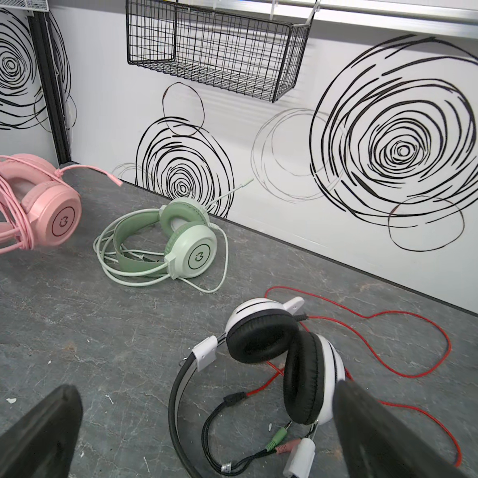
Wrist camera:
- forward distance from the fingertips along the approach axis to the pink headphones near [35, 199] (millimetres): 321
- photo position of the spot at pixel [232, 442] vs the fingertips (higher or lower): lower
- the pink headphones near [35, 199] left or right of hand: left
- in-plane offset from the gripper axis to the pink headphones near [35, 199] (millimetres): left: 244, then down: 41
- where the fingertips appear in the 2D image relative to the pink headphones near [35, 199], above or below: below
